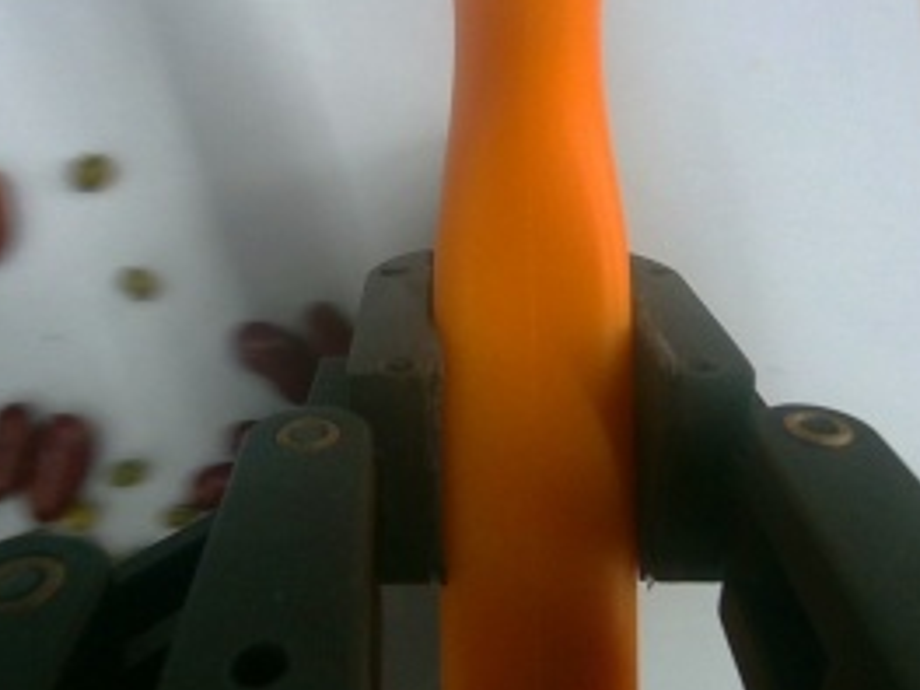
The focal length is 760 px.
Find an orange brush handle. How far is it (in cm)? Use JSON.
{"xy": [529, 236], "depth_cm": 7.4}
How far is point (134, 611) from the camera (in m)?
0.06
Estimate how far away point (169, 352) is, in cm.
11.7
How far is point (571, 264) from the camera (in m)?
0.07
